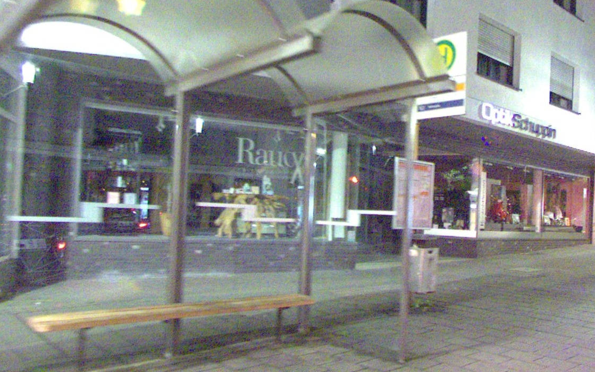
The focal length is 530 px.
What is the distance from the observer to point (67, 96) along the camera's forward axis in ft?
27.2

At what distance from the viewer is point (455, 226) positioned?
1364 centimetres

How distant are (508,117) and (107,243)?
8605 mm

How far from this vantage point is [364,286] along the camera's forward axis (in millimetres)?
8272

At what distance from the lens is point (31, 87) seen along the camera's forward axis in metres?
7.69

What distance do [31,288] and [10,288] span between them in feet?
0.87

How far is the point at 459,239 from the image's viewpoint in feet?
44.1

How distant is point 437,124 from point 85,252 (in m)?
7.70

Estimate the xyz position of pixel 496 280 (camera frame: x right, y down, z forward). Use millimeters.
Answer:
(3499, 1592, 9179)

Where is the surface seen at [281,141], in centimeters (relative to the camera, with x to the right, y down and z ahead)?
(-48, -125, 1546)

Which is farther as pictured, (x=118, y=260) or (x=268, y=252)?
(x=268, y=252)

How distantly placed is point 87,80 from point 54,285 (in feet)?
10.1

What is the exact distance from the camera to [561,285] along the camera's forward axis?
8645 mm

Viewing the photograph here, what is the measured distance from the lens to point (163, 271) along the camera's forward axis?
8811 millimetres

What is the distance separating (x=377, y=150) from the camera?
14214 mm

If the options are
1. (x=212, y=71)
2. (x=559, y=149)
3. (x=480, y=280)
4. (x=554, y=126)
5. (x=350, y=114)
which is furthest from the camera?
(x=559, y=149)

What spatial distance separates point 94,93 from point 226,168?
871cm

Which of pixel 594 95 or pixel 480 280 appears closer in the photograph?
pixel 480 280

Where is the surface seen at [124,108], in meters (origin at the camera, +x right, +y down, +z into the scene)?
(-2.95, -1.28, 9.09)

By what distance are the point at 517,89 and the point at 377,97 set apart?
1092 centimetres

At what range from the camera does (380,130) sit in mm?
10755

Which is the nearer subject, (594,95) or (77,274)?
(77,274)

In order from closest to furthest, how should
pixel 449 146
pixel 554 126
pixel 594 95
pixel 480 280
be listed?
pixel 480 280 < pixel 449 146 < pixel 554 126 < pixel 594 95
